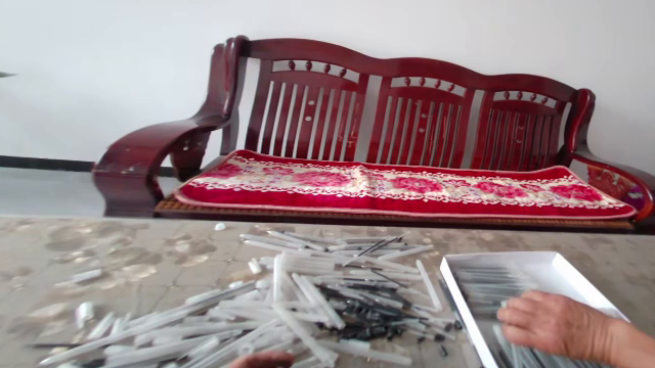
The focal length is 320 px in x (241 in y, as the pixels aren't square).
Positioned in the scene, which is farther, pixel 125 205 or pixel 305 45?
pixel 305 45

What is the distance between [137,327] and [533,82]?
5.286 ft

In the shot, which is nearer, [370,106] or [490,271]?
[490,271]

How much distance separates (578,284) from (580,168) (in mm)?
1167

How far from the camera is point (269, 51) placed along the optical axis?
51.33 inches

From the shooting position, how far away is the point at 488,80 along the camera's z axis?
4.144 ft

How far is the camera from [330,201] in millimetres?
1035

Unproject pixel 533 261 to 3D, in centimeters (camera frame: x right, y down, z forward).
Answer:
(39.6, 20.8, 60.7)

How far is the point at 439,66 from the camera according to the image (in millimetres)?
1245

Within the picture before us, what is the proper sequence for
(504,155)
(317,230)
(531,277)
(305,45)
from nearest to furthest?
(531,277)
(317,230)
(305,45)
(504,155)

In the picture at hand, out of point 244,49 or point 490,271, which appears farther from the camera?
point 244,49

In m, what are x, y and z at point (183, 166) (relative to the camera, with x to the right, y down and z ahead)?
(-0.435, -0.090, 1.204)

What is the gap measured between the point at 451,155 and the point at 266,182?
79.6 cm

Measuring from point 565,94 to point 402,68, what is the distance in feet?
2.828

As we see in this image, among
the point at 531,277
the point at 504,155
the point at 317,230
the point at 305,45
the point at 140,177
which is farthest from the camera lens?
the point at 504,155

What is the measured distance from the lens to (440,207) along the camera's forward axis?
103.4 centimetres

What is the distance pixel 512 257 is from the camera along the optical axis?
2.024 feet

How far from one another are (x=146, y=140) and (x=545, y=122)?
1.561 metres

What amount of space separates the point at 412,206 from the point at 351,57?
857mm

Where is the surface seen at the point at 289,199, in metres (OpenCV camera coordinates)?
(-0.097, 0.051, 1.034)

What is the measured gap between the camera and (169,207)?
1.064 meters

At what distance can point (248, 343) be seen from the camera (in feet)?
1.621

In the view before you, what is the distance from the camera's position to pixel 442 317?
52.3cm
